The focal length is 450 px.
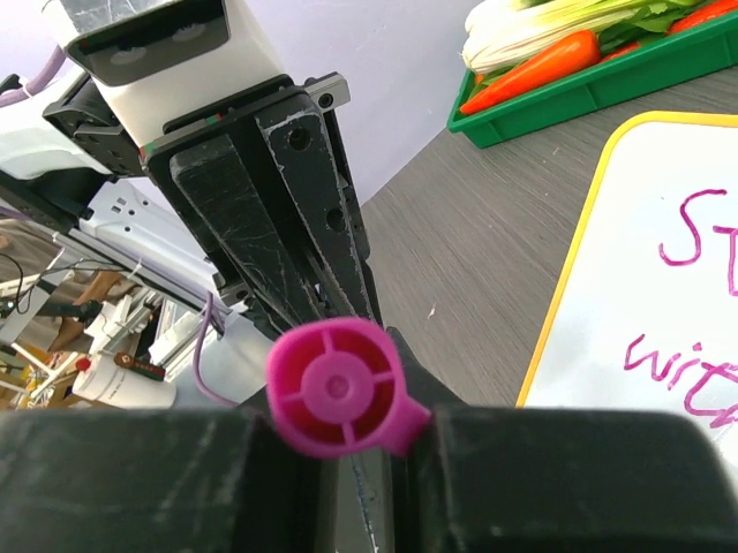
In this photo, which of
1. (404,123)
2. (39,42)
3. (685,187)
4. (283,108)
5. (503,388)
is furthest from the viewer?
(404,123)

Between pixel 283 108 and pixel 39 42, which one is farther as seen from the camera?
pixel 39 42

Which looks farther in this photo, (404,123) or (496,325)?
(404,123)

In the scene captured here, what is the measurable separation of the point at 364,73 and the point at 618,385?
62.3cm

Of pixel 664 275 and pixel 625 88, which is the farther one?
pixel 625 88

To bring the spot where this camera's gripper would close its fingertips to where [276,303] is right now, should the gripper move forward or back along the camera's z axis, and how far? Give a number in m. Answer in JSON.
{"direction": "forward", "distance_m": 0.020}

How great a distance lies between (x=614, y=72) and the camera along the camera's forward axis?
18.26 inches

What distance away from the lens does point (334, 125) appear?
0.177 m

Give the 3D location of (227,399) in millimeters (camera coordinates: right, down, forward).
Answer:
(-226, 195, 712)

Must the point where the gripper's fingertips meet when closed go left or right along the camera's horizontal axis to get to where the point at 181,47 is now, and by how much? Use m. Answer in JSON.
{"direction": "left", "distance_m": 0.056}

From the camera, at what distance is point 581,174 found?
49.1 cm

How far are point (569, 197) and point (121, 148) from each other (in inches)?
16.68

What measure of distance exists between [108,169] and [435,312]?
0.357 m

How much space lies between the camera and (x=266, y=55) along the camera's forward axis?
6.13 inches

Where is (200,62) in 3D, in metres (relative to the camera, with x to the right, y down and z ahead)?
(-0.056, -0.071, 0.148)

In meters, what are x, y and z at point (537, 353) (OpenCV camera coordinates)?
(0.117, 0.054, 0.314)

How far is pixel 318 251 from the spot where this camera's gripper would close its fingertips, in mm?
37

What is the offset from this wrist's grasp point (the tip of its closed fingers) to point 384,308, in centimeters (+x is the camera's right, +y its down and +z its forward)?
(2.1, 2.4, 44.6)

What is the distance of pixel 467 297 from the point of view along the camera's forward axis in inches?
19.85

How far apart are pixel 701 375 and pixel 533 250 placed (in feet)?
0.866

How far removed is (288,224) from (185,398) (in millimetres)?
740

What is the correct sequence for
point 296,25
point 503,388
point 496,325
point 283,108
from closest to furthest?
point 283,108 → point 503,388 → point 496,325 → point 296,25

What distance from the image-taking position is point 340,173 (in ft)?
0.614

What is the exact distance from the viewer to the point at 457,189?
0.628 metres

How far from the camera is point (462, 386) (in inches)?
17.62

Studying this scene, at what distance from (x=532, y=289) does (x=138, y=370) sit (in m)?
0.698

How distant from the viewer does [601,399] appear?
274 mm
